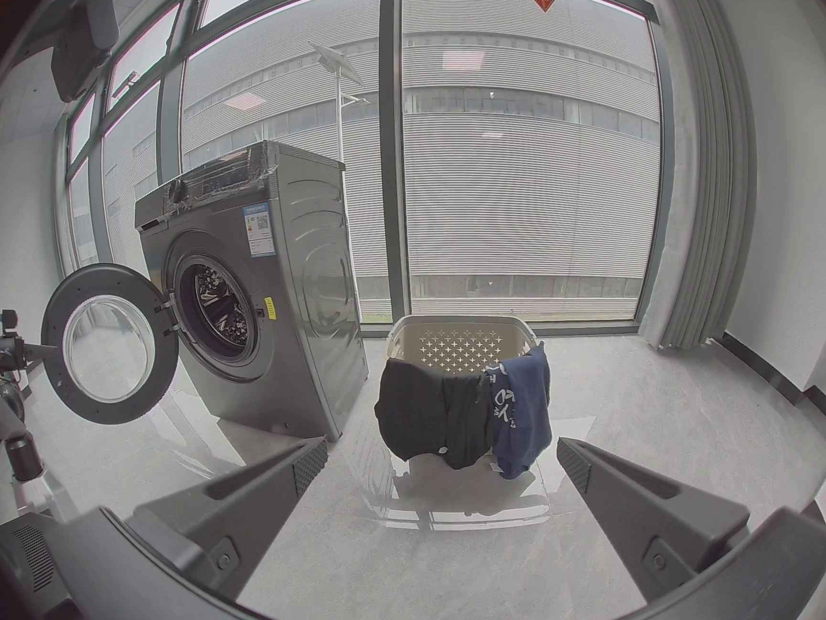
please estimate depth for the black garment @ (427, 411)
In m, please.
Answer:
Approx. 0.538 meters
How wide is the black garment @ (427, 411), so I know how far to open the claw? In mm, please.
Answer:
Approx. 268 millimeters
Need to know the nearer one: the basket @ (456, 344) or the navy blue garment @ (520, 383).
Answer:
The navy blue garment
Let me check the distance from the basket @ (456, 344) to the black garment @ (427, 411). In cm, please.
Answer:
Approx. 28.8 centimeters
